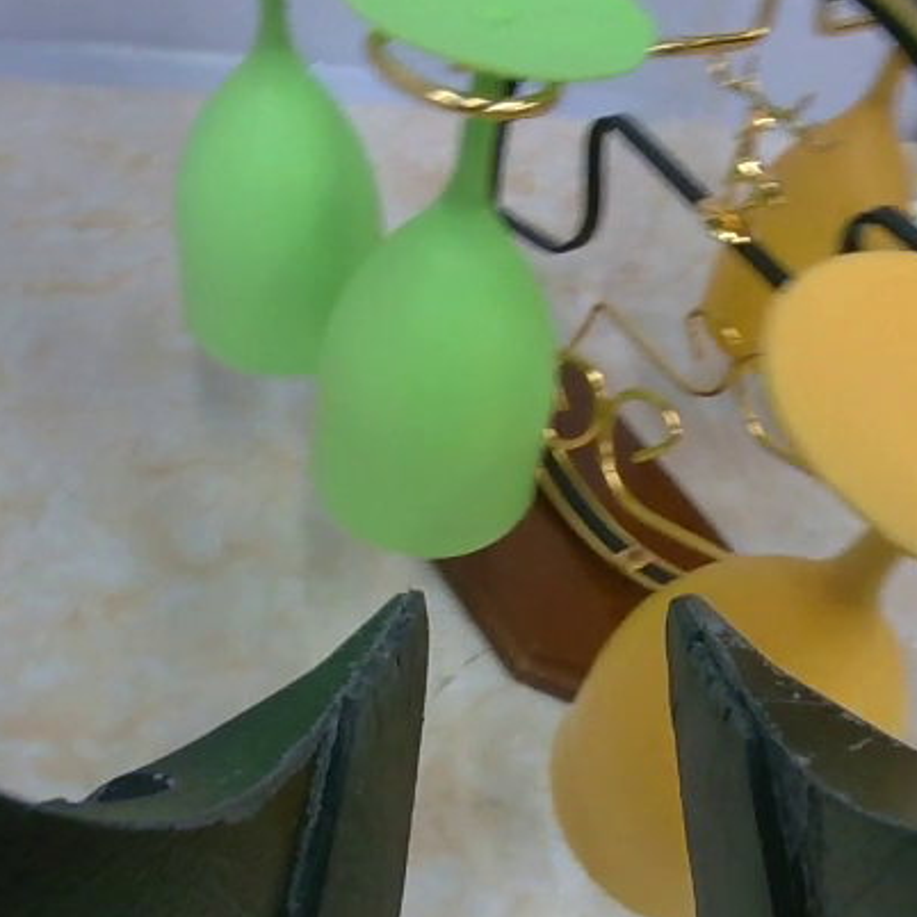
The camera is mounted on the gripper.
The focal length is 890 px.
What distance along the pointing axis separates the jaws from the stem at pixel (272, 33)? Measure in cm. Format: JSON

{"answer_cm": 21.5}

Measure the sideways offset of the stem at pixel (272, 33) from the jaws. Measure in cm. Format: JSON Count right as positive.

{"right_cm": -9.0}

